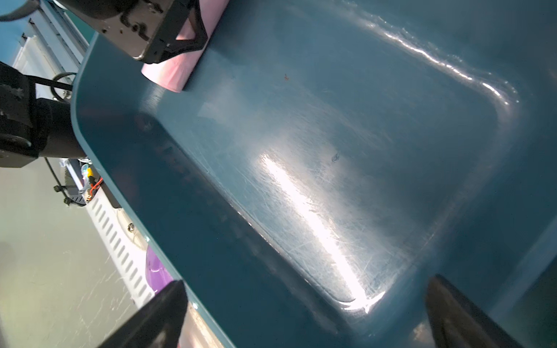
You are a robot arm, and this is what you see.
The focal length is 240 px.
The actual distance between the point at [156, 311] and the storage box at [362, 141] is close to 17 centimetres.
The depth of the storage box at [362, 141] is 20 centimetres.
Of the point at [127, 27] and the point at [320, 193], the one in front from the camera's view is the point at [127, 27].
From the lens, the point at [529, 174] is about 13 centimetres away.
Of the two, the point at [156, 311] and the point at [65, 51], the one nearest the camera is the point at [156, 311].
